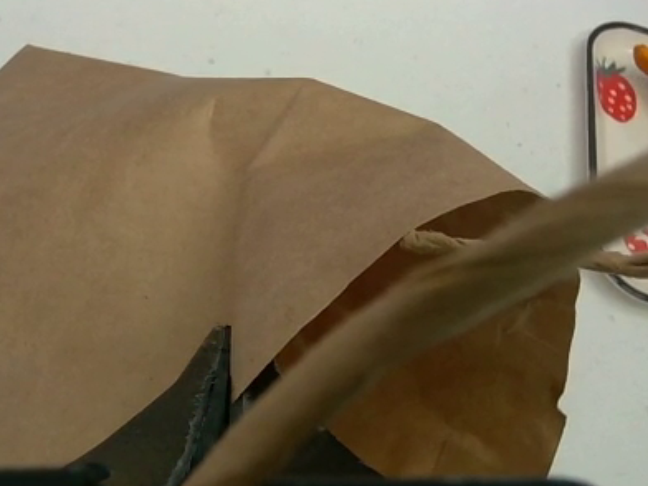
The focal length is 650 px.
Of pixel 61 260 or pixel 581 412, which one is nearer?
pixel 61 260

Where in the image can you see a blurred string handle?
[485, 268]

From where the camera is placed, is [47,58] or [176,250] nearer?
[176,250]

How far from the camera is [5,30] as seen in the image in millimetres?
462

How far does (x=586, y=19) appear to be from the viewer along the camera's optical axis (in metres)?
0.592

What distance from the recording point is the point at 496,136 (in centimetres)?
51.6

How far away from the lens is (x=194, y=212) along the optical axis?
325 millimetres

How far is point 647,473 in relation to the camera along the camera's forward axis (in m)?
0.430

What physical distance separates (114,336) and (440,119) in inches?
12.41

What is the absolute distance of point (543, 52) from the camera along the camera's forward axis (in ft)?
1.849

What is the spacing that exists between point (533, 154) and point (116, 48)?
1.091 feet

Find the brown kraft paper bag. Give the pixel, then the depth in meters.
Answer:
[71, 306], 0.305 meters

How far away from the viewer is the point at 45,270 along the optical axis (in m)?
0.310

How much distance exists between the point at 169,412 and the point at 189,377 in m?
0.016

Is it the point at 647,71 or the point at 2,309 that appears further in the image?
the point at 647,71

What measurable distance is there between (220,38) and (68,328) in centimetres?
28.6

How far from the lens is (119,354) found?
0.301 meters

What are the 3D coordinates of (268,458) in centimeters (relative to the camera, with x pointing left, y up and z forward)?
(0.7, -2.6, 7.9)

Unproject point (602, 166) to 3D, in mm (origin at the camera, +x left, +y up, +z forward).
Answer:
(-219, 61, 521)
